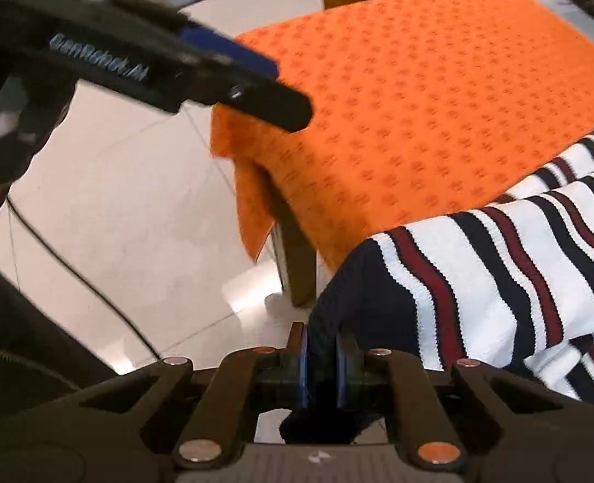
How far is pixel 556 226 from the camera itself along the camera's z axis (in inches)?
10.55

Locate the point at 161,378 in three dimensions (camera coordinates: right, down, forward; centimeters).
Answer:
(-2.9, 2.9, 8.0)

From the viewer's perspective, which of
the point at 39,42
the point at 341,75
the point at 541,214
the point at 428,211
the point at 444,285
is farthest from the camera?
the point at 341,75

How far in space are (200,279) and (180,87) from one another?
1.068 metres

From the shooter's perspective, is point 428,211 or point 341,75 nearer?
point 428,211

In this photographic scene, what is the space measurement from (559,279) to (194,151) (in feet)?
4.268

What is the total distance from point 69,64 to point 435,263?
0.723 ft

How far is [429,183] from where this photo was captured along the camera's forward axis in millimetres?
339

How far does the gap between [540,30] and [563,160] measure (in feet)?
0.964

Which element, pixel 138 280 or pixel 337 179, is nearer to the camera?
pixel 337 179

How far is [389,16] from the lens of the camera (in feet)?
1.523

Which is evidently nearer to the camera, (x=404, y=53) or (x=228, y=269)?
(x=404, y=53)

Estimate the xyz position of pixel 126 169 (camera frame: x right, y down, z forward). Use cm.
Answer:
(-61.2, -25.7, 136.0)

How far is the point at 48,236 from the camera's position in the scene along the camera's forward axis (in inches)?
49.17

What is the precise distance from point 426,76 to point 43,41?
39.3cm

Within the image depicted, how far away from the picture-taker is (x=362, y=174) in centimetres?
34.7

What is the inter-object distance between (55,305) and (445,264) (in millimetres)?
1258

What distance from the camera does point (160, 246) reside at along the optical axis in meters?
1.215

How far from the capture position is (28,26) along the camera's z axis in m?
0.102

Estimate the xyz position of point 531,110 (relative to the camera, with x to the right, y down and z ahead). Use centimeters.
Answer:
(26.0, -14.7, 38.4)

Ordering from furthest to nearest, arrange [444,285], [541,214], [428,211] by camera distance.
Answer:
[428,211]
[541,214]
[444,285]

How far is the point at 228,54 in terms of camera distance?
152 mm

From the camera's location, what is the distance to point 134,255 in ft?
3.949
